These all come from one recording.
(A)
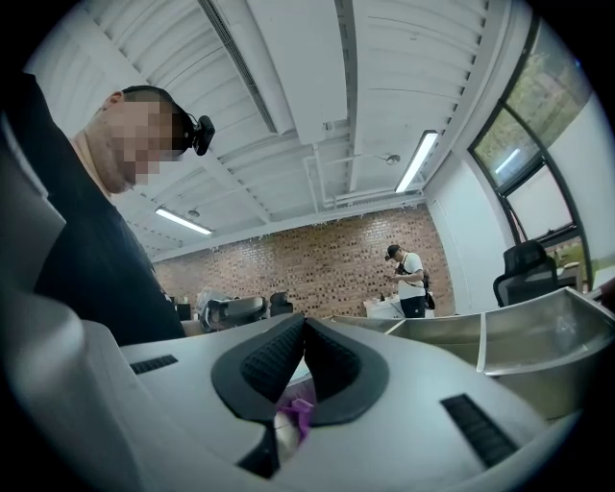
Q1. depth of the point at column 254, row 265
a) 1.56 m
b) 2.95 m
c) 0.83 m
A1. b

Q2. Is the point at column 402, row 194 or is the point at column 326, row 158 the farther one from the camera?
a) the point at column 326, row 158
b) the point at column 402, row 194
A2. b

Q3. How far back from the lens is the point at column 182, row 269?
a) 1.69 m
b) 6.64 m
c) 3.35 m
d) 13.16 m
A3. c

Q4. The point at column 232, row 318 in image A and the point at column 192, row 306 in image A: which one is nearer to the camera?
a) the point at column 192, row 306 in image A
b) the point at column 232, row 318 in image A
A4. b

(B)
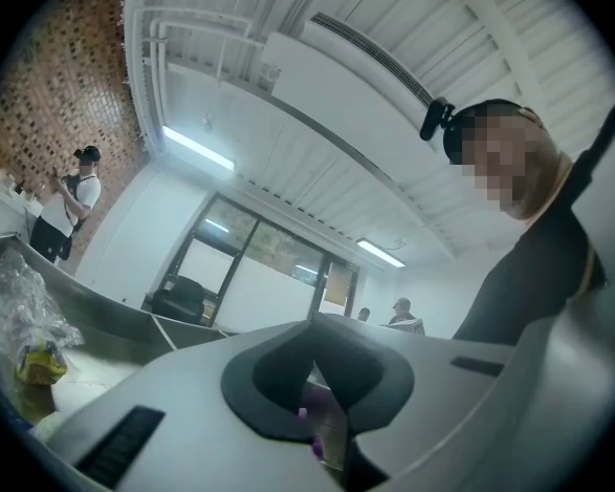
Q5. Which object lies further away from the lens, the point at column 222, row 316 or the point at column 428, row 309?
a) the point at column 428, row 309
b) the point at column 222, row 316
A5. a

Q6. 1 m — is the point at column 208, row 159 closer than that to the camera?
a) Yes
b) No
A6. b

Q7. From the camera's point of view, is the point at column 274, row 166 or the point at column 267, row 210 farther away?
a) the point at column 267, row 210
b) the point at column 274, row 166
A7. a

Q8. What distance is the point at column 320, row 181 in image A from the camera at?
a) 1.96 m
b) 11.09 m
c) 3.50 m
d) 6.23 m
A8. a

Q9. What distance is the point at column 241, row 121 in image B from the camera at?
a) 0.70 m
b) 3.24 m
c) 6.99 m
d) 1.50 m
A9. d

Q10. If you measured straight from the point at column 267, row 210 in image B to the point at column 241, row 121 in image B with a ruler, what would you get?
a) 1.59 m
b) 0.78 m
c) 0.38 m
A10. a

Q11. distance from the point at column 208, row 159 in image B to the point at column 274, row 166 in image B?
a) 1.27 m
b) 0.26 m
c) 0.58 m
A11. a

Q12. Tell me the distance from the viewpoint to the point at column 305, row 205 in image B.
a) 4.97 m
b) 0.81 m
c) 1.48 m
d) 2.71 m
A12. d

